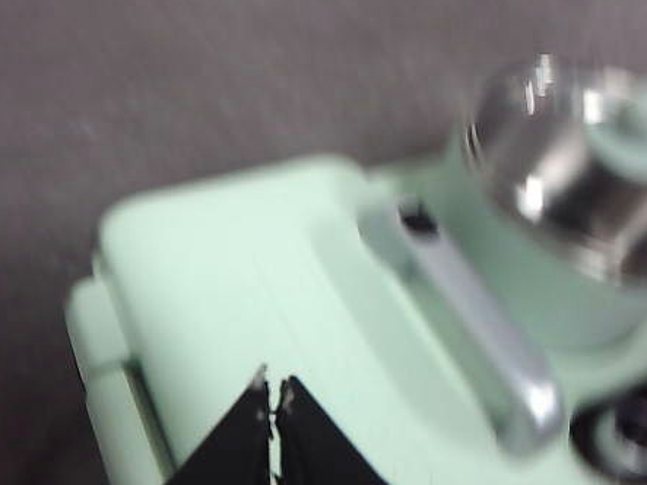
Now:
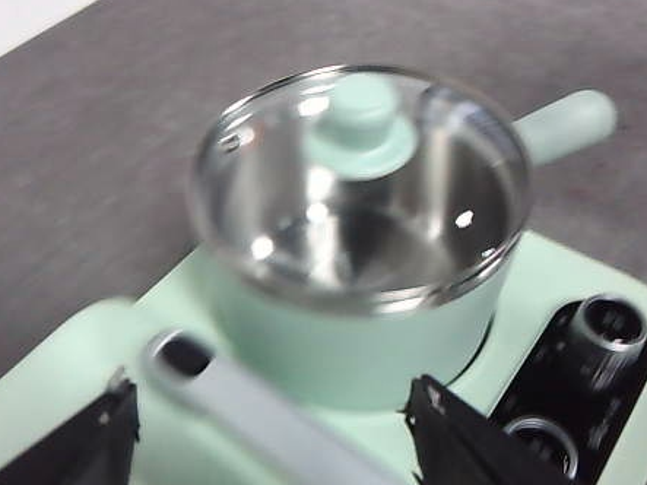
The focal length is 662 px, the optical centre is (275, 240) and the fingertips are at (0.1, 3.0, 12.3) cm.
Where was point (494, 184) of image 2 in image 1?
out of view
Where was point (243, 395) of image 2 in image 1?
[456, 272]
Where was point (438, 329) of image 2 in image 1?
[607, 307]
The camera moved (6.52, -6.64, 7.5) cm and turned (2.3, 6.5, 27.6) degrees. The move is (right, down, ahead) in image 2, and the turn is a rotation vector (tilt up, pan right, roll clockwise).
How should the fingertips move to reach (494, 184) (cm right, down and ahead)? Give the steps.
Same point in image 1: out of view, so can't triangulate
Estimated depth ≈ 32.1 cm
Right of the camera = (x - centre x) * depth / focal length = (494 - 275) * 32.1 / 662 = 10.6 cm
Down from the camera = (y - centre y) * depth / focal length = (184 - 240) * 32.1 / 662 = -2.7 cm
From the fingertips = (right, down, depth) - fingertips = (10.6, -2.7, 32.1) - (0.1, 3.0, 12.3) = (10.5, -5.7, 19.8) cm
Between the fingers? no
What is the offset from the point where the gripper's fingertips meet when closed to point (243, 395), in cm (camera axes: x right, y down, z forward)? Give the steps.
Same point in image 1: (456, 272)
Lens distortion: small
Without the rotation = (456, 272) rotated by (-2.3, -6.5, -27.6) degrees = (381, 229)
Disparity in y = 229 - 395 = -166 px
Pixels from centre = 229 - 240 = -11 px
Depth = (focal length * move down - pixels from centre * move ahead) / disparity = (662 * (-6.64) - (-11) * 7.5) / (-166) = (-4395.68 - (-82.5)) / (-166) = -4313.18 / (-166) = 26.0 cm
Right of the camera = (x - centre x) * depth / focal length = (243 - 275) * 26.0 / 662 = -1.3 cm
Down from the camera = (y - centre y) * depth / focal length = (395 - 240) * 26.0 / 662 = 6.1 cm
From the fingertips = (right, down, depth) - fingertips = (-1.3, 6.1, 26.0) - (0.1, 3.0, 12.3) = (-1.4, 3.1, 13.7) cm
Between the fingers? no
